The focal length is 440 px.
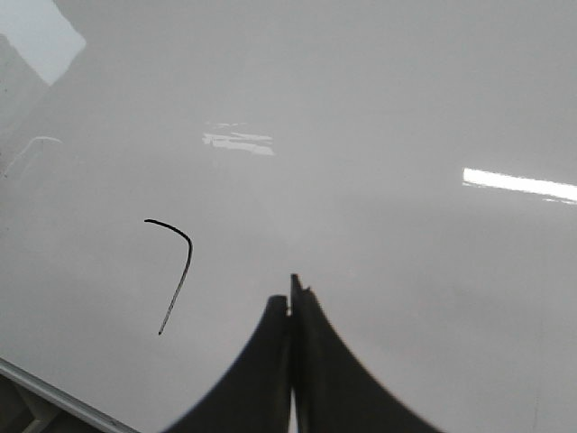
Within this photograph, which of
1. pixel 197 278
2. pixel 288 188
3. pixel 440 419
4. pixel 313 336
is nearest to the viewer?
pixel 313 336

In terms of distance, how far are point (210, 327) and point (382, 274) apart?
173 mm

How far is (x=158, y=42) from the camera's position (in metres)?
0.44

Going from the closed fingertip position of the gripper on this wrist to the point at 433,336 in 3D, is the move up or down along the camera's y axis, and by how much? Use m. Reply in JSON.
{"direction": "down", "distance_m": 0.065}

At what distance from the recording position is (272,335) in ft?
0.30

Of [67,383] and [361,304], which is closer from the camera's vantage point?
[361,304]

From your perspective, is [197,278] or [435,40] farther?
[197,278]

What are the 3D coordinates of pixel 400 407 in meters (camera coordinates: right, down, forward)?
(0.017, 0.030, 0.067)

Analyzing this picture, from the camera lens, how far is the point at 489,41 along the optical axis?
1.042 ft

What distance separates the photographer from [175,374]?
17.08 inches

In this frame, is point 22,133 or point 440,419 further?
point 22,133

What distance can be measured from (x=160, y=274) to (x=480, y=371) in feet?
0.98

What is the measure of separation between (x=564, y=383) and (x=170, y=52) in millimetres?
424

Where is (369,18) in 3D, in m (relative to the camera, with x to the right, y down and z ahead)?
(0.066, -0.149, 0.355)

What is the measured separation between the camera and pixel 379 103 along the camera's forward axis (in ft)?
1.15

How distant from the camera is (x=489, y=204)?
0.32 metres

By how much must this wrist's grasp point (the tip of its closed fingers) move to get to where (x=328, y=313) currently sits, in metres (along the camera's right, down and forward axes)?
(0.032, 0.056, 0.249)

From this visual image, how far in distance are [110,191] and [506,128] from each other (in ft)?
1.23

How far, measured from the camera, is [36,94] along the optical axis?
0.51 metres

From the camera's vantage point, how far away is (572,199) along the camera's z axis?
0.29 m

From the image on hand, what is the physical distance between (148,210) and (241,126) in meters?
0.13

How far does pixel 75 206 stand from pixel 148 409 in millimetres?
227

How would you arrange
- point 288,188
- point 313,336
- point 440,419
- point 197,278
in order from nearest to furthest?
point 313,336 < point 440,419 < point 288,188 < point 197,278

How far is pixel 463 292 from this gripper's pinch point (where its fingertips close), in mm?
243

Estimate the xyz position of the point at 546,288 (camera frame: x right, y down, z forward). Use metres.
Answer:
(0.175, 0.055, 0.301)

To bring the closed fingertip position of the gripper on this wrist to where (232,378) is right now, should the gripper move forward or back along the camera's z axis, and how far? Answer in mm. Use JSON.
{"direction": "back", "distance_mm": 40}

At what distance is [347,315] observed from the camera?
359 millimetres
